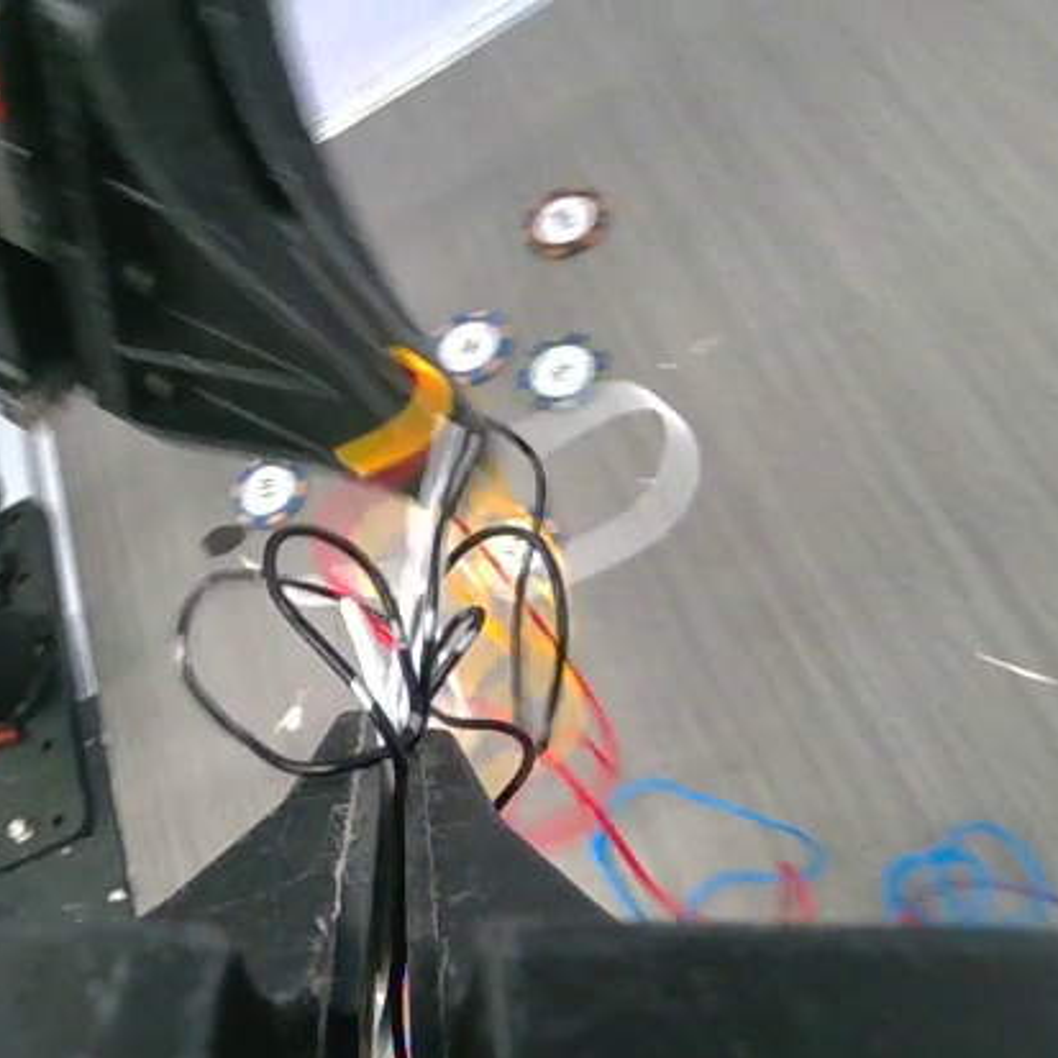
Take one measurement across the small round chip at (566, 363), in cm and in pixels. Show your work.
True size ≈ 3.7 cm
Opposite edges: (530, 400), (588, 342)
Size in the image = sqrt((588 - 530)^2 + (400 - 342)^2) = 82 px
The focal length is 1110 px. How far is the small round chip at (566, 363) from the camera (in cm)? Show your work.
Depth = focal length * true size / size in the image = 1110 * 3.7 / 82 = 50.1 cm
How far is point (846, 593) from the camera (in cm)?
42.2
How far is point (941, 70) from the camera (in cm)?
48.0
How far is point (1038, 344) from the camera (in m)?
0.423
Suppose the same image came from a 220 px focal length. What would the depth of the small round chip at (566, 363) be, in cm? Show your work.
Depth = focal length * true size / size in the image = 220 * 3.7 / 82 = 9.9 cm
